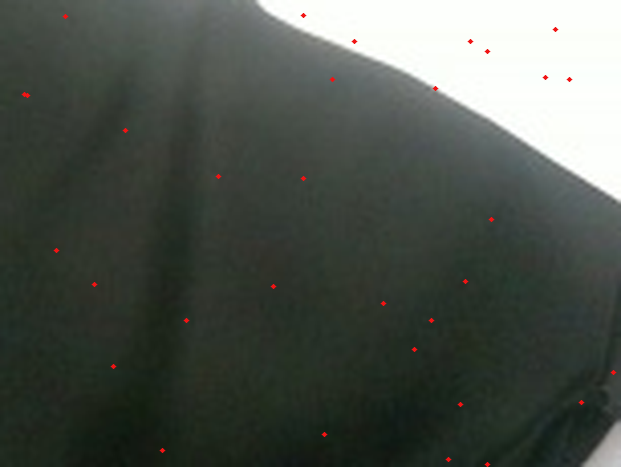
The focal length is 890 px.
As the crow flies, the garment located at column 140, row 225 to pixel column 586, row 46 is 10.1 cm.
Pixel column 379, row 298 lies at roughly 15.6 cm from the camera.
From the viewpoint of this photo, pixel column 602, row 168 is 17.8 cm away.
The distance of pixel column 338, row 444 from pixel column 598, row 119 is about 8.6 cm.
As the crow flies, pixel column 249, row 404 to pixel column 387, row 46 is 8.6 cm.
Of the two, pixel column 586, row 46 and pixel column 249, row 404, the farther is pixel column 586, row 46.
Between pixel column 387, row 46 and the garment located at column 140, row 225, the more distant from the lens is pixel column 387, row 46.
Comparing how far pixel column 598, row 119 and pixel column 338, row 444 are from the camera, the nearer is pixel column 338, row 444.
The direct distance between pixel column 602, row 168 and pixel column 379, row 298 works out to 5.3 cm.
